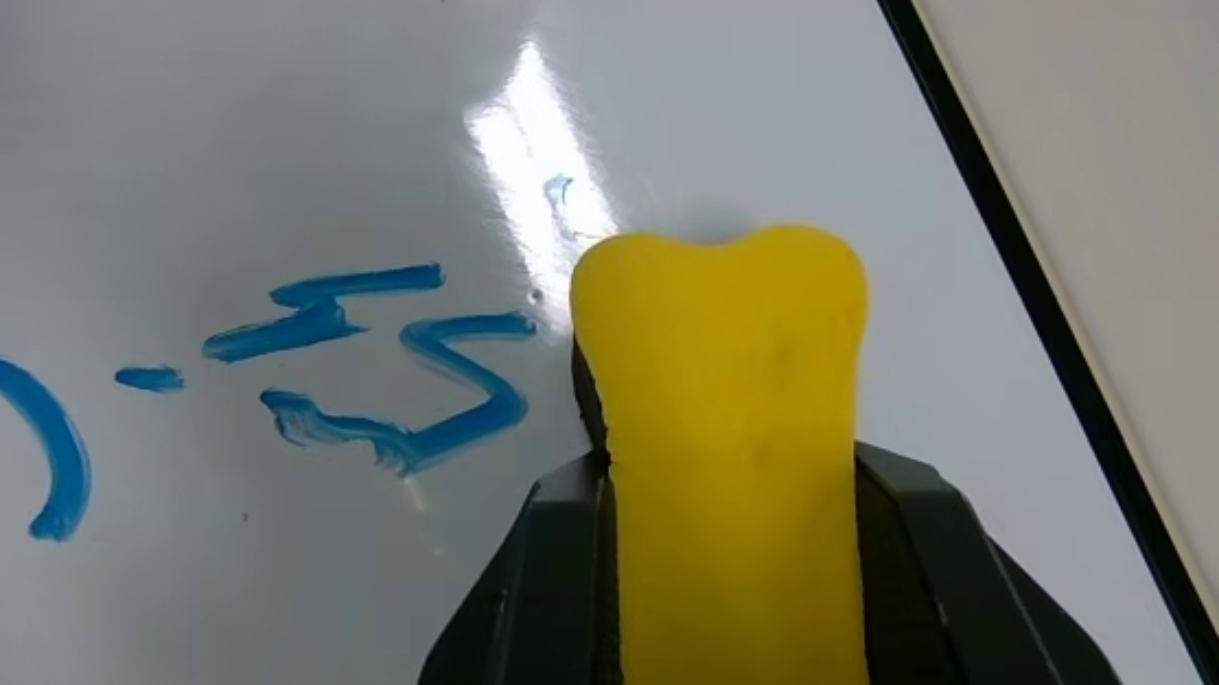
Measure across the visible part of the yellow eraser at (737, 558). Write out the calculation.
Actual size ≈ 2.4 cm
Opposite edges: (619, 564), (857, 553)
Size in the image = √((857 - 619)² + (564 - 553)²) = 238 px
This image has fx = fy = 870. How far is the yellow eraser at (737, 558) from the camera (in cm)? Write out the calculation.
Distance from the camera = focal length · actual size / size in the image = 870 · 2.4 / 238 = 8.8 cm
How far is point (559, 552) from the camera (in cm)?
7.7
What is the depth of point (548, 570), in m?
0.075
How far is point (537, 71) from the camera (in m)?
0.111
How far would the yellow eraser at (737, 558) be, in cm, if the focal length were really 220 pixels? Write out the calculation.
Distance from the camera = focal length · actual size / size in the image = 220 · 2.4 / 238 = 2.2 cm
